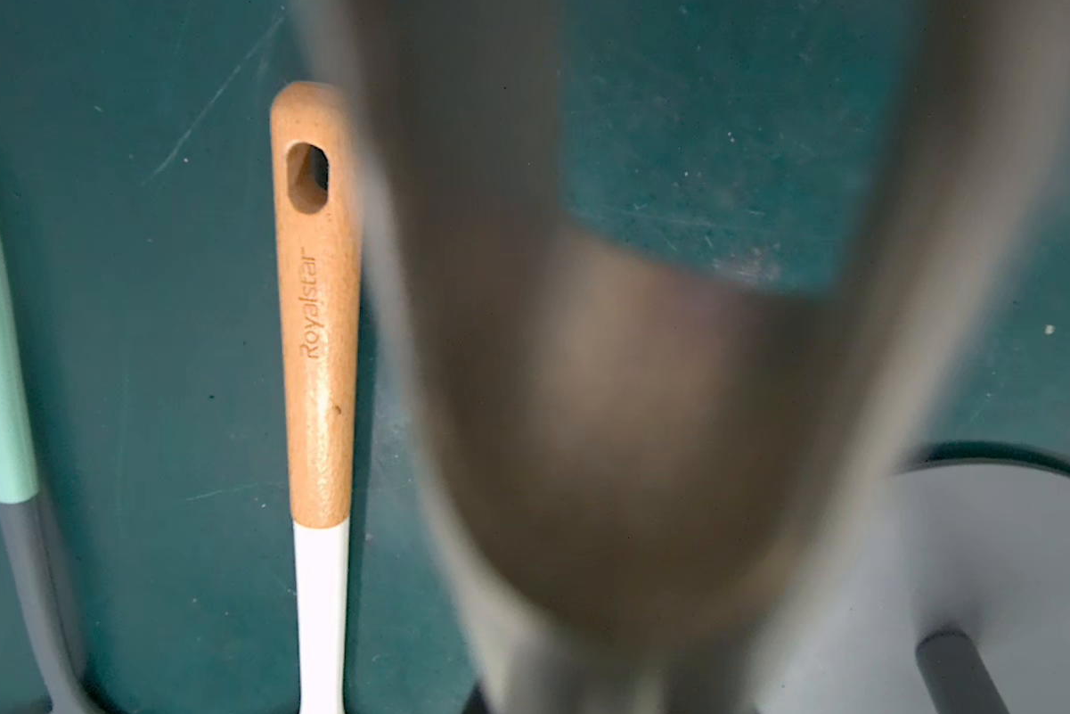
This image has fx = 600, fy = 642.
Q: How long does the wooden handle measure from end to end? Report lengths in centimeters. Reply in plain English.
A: Measured along its longest side, the wooden handle is about 12.5 cm.
